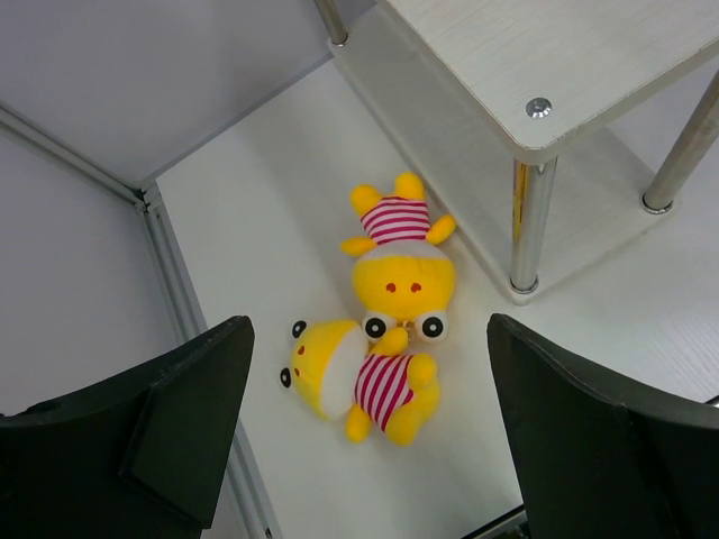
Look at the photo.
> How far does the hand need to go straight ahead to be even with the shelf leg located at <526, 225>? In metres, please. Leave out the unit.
0.151
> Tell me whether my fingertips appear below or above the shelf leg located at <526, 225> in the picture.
below
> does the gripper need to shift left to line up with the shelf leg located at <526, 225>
nope
